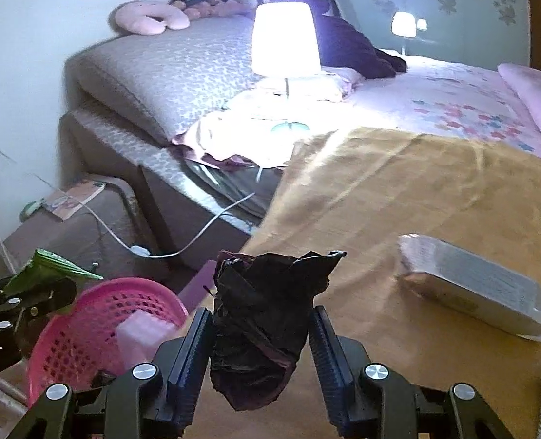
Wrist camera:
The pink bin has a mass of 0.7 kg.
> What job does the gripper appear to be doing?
It seems to be putting rubbish into a bin.
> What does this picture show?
A black gripper holds a dark crumpled wrapper near a pink bin, with a tan surface, a bed and a glowing lamp in view.
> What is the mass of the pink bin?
The pink bin has a mass of 0.7 kg.
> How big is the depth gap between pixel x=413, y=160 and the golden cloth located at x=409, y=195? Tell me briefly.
Something like 4.7 cm.
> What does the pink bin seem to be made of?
Probably plastic
